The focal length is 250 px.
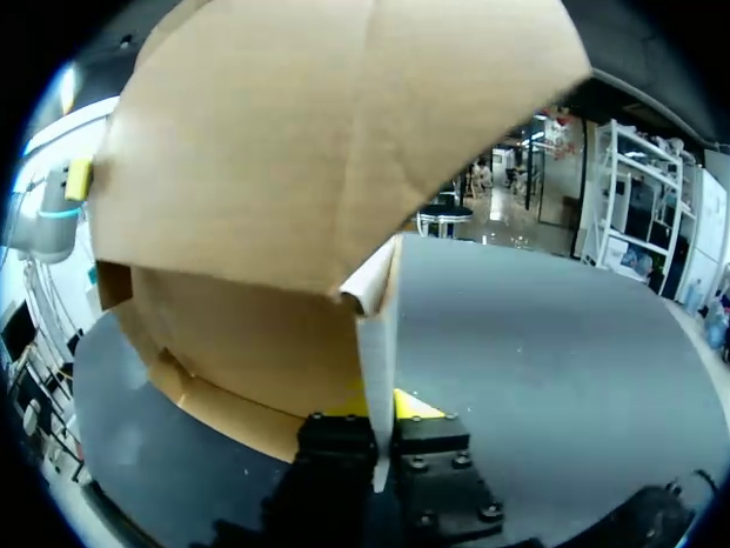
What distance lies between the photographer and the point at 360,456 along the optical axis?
5.8 centimetres

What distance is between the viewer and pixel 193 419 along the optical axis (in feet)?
0.466

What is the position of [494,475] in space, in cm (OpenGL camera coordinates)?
(8.0, -12.6, -10.0)

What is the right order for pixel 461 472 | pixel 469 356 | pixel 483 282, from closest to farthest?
pixel 461 472
pixel 469 356
pixel 483 282

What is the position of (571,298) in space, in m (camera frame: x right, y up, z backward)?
(0.309, -0.028, -0.272)

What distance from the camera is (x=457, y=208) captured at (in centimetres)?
147.5

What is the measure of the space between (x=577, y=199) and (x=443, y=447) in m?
3.688

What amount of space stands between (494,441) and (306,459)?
13.9cm

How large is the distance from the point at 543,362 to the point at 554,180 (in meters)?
3.789

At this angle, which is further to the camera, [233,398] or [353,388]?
[233,398]

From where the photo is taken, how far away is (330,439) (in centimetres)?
6.3

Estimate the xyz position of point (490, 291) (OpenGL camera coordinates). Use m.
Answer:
(0.174, -0.021, -0.309)

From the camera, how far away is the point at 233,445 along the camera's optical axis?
0.132 m

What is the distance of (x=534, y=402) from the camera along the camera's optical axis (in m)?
0.143

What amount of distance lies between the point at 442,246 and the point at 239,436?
46.8 centimetres

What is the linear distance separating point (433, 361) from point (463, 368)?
2.9 centimetres

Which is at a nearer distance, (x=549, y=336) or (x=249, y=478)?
(x=249, y=478)

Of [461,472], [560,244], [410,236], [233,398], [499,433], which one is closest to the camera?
[461,472]

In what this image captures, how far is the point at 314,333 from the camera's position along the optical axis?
0.298ft

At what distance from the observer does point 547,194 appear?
2.802 meters

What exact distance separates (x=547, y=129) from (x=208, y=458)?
3.640 m

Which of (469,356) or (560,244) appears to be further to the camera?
(560,244)

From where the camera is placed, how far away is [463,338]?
229mm
